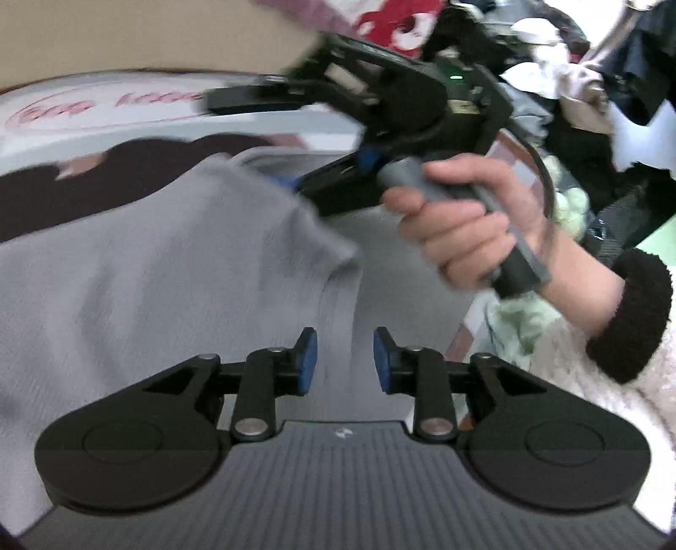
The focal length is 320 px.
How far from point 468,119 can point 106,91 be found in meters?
0.358

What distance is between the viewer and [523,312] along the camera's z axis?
1.177 ft

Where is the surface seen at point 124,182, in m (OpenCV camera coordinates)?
(-0.167, -0.066, 0.192)

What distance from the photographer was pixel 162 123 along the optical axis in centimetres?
25.1

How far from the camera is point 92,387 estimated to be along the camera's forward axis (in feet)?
0.352

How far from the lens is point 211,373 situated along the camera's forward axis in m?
0.084

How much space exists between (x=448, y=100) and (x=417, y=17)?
56.1 cm

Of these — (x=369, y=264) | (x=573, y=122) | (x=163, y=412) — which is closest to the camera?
(x=163, y=412)

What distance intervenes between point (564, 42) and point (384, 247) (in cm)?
87.3

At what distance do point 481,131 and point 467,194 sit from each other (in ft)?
0.151

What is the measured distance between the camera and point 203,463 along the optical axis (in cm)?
4.7

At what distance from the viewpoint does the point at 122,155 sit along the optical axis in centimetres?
20.4

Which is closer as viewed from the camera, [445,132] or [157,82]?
[445,132]

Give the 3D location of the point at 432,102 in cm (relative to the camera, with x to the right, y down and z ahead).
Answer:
(4.9, -9.0, 14.8)

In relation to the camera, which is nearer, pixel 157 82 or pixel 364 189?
pixel 364 189

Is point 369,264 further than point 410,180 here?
Yes

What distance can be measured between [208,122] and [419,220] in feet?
0.843

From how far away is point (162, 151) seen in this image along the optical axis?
0.231 m

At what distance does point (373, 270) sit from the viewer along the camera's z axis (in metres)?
0.277

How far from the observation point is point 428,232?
16.9 cm

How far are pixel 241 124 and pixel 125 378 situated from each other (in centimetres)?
29.9

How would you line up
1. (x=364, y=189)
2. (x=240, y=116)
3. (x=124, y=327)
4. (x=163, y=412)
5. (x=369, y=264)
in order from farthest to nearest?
(x=240, y=116)
(x=369, y=264)
(x=364, y=189)
(x=124, y=327)
(x=163, y=412)

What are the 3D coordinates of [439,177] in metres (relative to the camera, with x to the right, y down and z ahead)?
(0.054, -0.050, 0.163)
